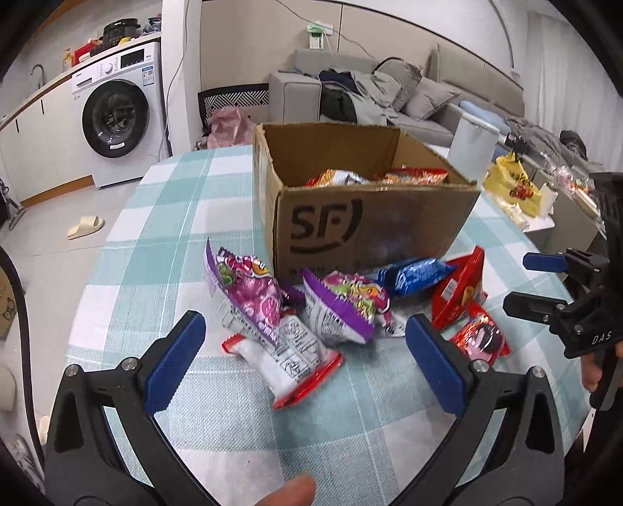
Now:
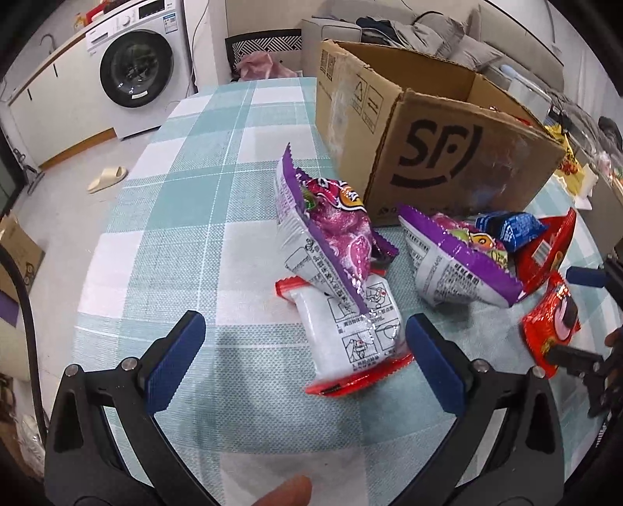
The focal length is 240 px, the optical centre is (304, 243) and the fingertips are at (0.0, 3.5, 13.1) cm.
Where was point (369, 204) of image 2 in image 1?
[278, 269]
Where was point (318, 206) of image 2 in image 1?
[236, 279]
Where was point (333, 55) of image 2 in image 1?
[259, 143]
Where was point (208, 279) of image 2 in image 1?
[166, 324]
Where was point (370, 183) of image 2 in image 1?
[274, 254]
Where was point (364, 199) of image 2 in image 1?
[273, 266]
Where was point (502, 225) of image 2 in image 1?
[397, 274]
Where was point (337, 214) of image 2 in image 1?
[252, 282]
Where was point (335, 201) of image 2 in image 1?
[249, 272]
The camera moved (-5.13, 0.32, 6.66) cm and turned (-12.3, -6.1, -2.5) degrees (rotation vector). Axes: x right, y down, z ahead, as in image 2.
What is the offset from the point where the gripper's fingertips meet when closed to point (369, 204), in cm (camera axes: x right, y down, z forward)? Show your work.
Match in image 1: (278, 269)
Lens distortion: small
Without the rotation = (278, 269) rotated by (12.3, 6.1, 2.5) degrees = (304, 217)
Parallax in x = 304 − 369 = -65 px
Pixels from centre = 304 − 304 = 0 px
Depth = (focal length × move right − pixels from centre × move ahead) ÷ parallax = (240 × (-5.13) − 0 × 6.66) ÷ (-65) = (-1231.2 − 0) ÷ (-65) = -1231.2 ÷ (-65) = 18.9 cm
Right of the camera ≈ 5.3 cm
Down from the camera ≈ -3.2 cm
From the fingertips = (right, down, depth) − fingertips = (5.3, -3.2, 18.9) − (0.0, 3.5, 13.1) = (5.3, -6.7, 5.8) cm
If I closed now, would that point be between the fingertips? no
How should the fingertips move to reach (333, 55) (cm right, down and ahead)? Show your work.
Match in image 1: (259, 143)
Lens distortion: too large to triangulate
Depth ≈ 18.7 cm
Right of the camera ≈ 2.9 cm
Down from the camera ≈ -19.1 cm
From the fingertips = (right, down, depth) − fingertips = (2.9, -19.1, 18.7) − (0.0, 3.5, 13.1) = (2.9, -22.6, 5.6) cm
If I closed now, would that point be between the fingertips? no
